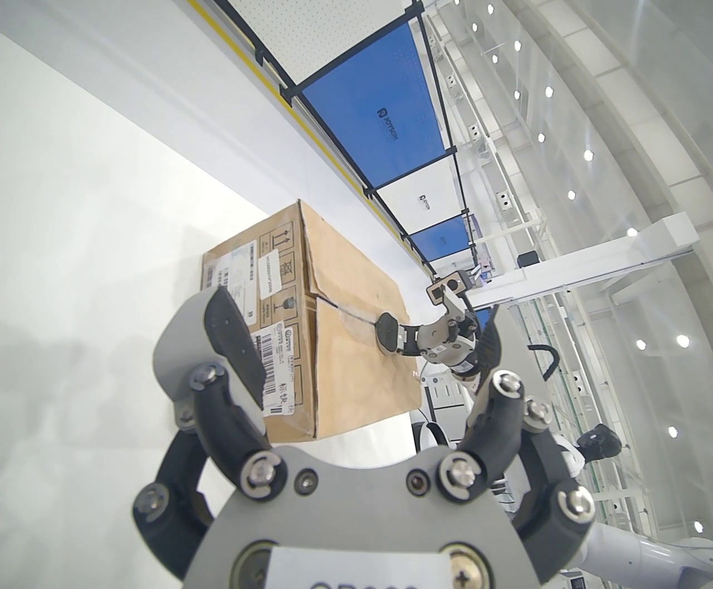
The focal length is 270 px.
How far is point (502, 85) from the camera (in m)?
6.295
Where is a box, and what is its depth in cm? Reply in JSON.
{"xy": [310, 297], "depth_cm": 25.9}
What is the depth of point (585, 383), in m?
5.933
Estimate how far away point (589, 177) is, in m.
5.139
